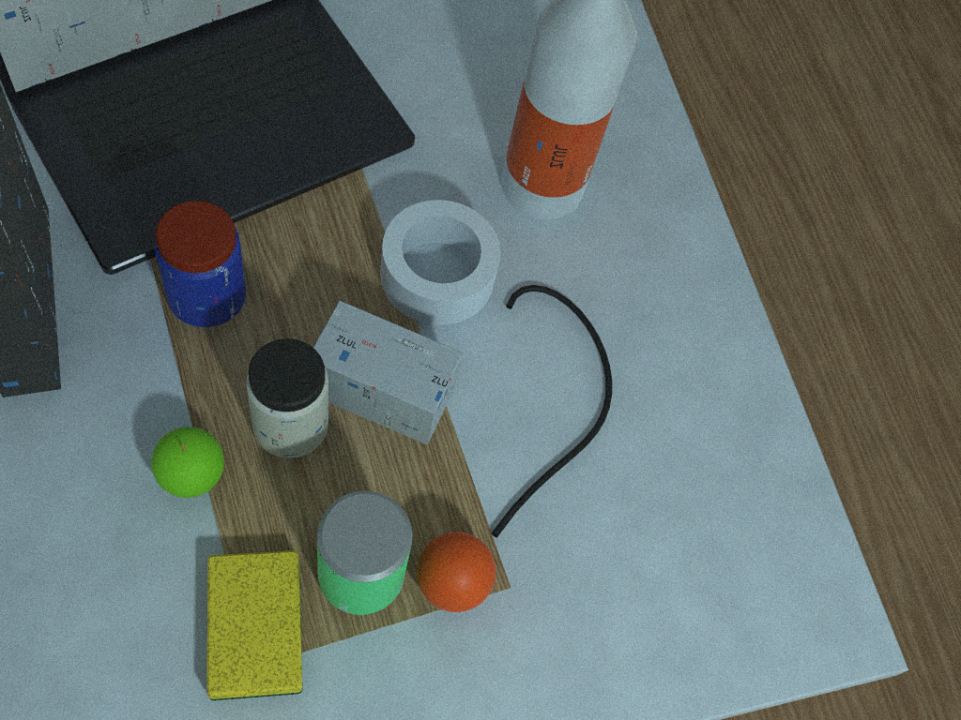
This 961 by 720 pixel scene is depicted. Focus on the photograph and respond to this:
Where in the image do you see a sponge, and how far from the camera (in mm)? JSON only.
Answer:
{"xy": [253, 625], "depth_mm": 920}

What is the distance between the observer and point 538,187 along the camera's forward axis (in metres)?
1.122

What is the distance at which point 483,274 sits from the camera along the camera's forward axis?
1.071 metres

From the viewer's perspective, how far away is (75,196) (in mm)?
1099

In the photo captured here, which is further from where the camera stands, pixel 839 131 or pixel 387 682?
pixel 839 131

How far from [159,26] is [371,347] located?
44.8cm

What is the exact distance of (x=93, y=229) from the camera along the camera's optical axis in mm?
1085

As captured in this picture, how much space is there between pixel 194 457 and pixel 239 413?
0.296 ft

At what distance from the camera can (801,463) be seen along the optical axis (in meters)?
1.077

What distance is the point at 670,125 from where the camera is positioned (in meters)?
1.245

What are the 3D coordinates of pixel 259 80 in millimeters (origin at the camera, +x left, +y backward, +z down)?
(232, -1188, -295)

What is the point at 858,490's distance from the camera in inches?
72.06

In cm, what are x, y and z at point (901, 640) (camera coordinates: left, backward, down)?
(-64.3, -172.5, 42.9)

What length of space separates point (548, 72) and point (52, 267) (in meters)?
0.500

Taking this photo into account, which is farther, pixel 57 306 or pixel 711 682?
pixel 57 306

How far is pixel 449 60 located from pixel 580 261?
0.935 feet

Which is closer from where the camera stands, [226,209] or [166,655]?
[166,655]

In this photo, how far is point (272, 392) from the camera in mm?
918
